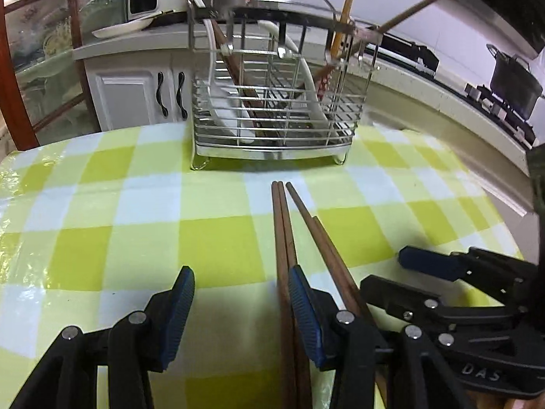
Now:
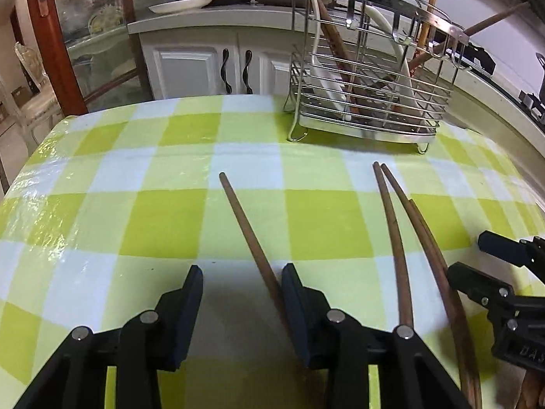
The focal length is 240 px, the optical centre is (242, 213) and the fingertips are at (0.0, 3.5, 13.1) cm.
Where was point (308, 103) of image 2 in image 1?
[203, 133]
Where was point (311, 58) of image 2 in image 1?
[206, 86]
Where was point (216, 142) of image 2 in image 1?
[126, 177]
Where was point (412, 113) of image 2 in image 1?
[321, 126]
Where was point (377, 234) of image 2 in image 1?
[271, 258]
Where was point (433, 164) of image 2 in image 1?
[352, 173]
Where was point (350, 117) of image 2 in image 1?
[246, 141]
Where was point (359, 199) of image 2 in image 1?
[254, 223]
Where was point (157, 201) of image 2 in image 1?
[74, 238]
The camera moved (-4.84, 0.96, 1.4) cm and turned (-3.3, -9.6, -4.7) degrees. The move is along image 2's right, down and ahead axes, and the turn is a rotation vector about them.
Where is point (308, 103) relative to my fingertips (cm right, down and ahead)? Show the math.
Same point in image 1: (203, 133)
Lens distortion: too large to triangulate
Estimated depth ≈ 18.0 cm
Right of the camera ≈ 5.5 cm
Down from the camera ≈ -9.2 cm
From the fingertips = (right, down, depth) − fingertips = (5.5, -9.2, 18.0) − (0.0, 3.5, 13.1) = (5.5, -12.7, 4.9) cm
Between the fingers? no
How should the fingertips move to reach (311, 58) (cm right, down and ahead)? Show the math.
Same point in image 1: (206, 86)
Lens distortion: too large to triangulate
Estimated depth ≈ 15.2 cm
Right of the camera ≈ 5.4 cm
Down from the camera ≈ -12.0 cm
From the fingertips = (right, down, depth) − fingertips = (5.4, -12.0, 15.2) − (0.0, 3.5, 13.1) = (5.4, -15.5, 2.1) cm
Between the fingers? no
